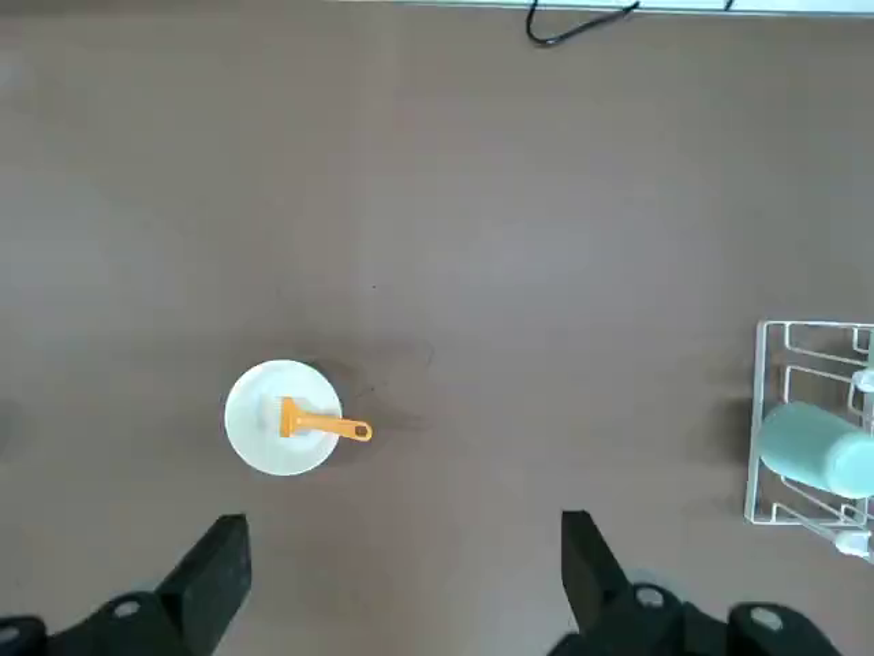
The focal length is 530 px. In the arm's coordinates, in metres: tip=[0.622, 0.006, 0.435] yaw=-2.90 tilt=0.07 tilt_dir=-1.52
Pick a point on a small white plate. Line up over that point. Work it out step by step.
Small white plate: at (280, 457)
Spot straight below the gripper: (426, 363)
Error right in the image ≈ -0.155 m
Error up in the image ≈ -0.097 m
Image right, in the arm's axes = (cos(yaw), sin(yaw)) = (cos(-2.90), sin(-2.90)) = (-0.971, -0.239)
Image up, in the arm's axes = (-sin(yaw), cos(yaw)) = (0.239, -0.971)
Move = error right × image right + error up × image up = -0.155 × (-0.971, -0.239) + (-0.097) × (0.239, -0.971) = (0.127, 0.131) m
Goal = tip + move = (0.622, 0.006) + (0.127, 0.131) = (0.749, 0.137) m
Distance to move = √(0.127² + 0.131²) = 0.182 m
Lined up already (within 0.02 m)? 0.182 ≥ 0.02, so no
